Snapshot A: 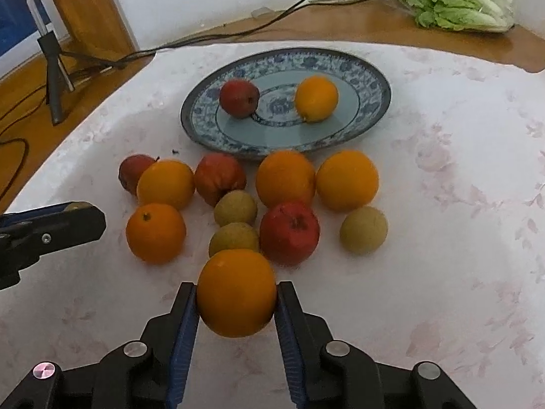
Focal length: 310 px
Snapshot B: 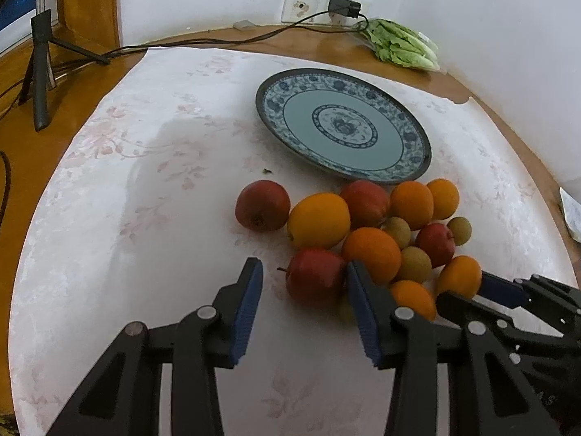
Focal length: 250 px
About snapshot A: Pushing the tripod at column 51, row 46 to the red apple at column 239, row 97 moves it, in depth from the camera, closer
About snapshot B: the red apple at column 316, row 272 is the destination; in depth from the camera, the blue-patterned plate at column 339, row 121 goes closer
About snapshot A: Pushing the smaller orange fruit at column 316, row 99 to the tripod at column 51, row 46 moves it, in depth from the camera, farther
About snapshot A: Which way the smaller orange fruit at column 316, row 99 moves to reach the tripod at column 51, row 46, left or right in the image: left.
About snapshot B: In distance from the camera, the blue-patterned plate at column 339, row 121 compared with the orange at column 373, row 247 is farther.
